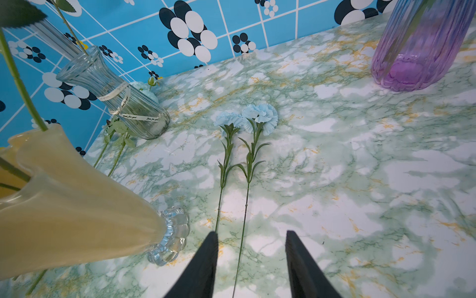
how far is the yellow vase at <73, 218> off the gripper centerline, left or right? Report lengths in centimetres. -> 17.0 to the left
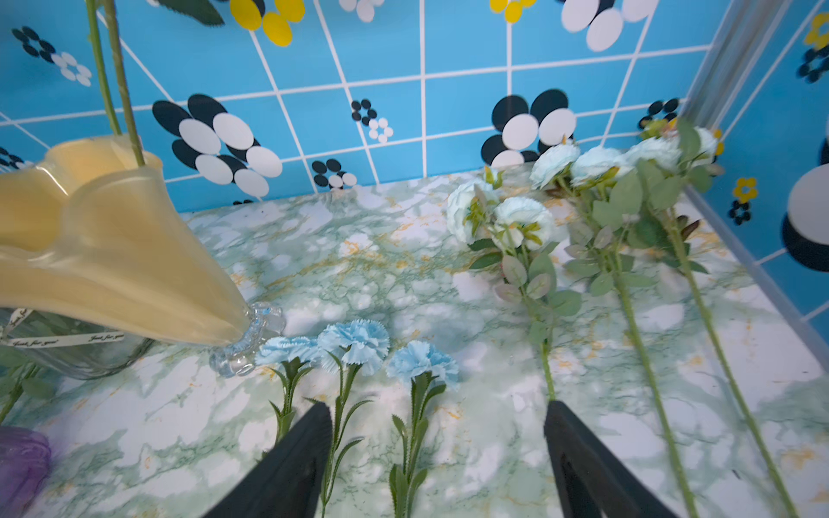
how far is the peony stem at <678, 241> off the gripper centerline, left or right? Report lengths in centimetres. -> 28.9 to the right
